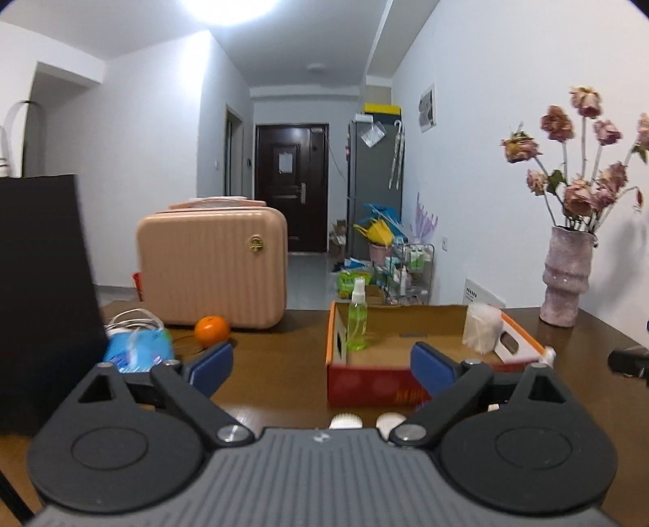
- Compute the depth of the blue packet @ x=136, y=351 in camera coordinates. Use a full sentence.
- As far as I can tell, the blue packet @ x=136, y=351 is 353 millimetres from the camera.
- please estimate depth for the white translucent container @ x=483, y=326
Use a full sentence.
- Looking through the camera, the white translucent container @ x=483, y=326 is about 480 millimetres away.
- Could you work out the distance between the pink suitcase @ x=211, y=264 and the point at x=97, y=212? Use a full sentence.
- The pink suitcase @ x=211, y=264 and the point at x=97, y=212 sit about 3031 millimetres from each other.
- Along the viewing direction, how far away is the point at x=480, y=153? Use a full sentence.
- The distance from the camera to the point at x=480, y=153 is 1364 millimetres.
